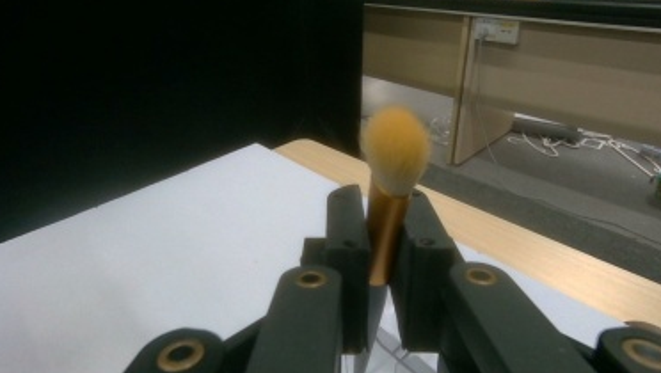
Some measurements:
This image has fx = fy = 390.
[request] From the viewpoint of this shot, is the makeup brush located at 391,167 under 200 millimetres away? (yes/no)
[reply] yes
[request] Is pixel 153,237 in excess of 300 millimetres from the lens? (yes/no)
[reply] yes
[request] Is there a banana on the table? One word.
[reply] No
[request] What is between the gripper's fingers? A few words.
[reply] A makeup brush
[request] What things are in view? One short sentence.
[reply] A dark gripper, a makeup brush, a table with a white surface, a power outlet and some cables are in view.
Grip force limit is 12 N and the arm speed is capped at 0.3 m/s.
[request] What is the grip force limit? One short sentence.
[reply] The grip force limit is 12 N.
